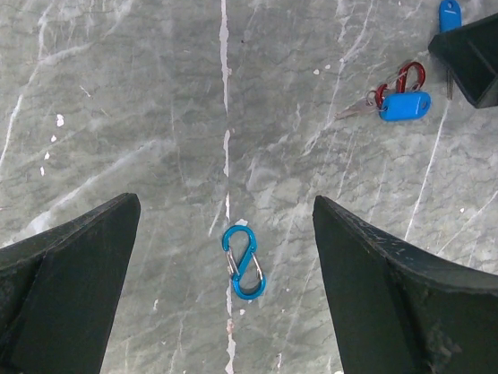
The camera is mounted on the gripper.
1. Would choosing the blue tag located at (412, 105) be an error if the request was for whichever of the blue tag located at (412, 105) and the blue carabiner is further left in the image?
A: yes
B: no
A
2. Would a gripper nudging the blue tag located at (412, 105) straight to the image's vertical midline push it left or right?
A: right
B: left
B
